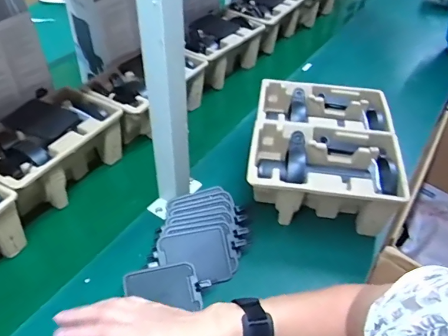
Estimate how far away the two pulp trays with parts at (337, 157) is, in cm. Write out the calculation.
Edge pixels: (246, 172), (405, 172)
Real span ≈ 27.2 cm
Apparent span = 405 − 246 = 159 px
Focal length ≈ 390 px
Depth = focal length × real span ÷ apparent span = 390 × 27.2 ÷ 159 = 66.7 cm
